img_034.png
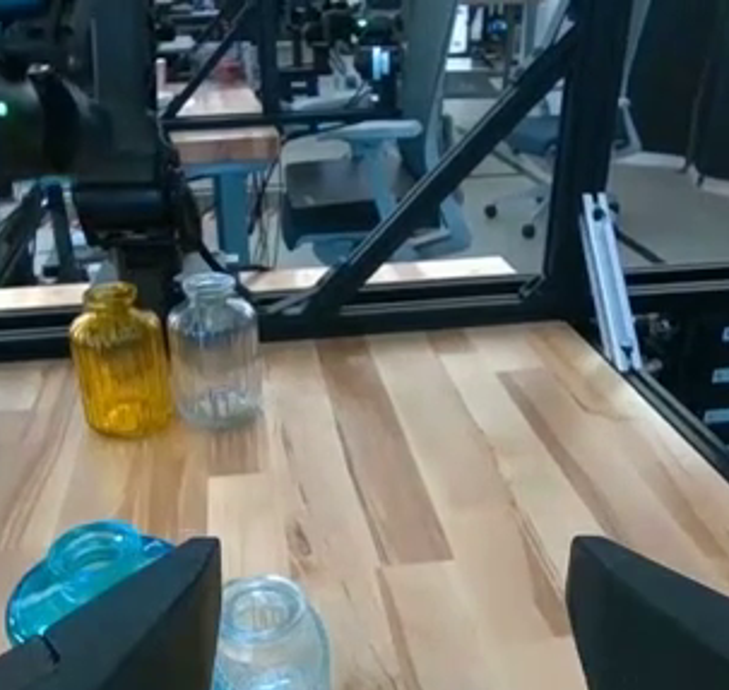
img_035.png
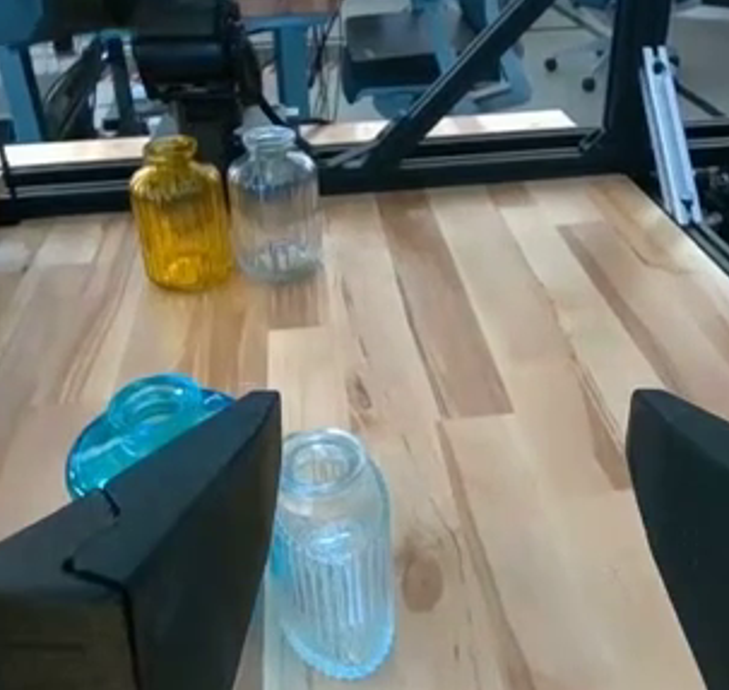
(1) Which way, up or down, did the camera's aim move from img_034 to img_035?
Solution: Down
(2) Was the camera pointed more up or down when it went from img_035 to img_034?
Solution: Up
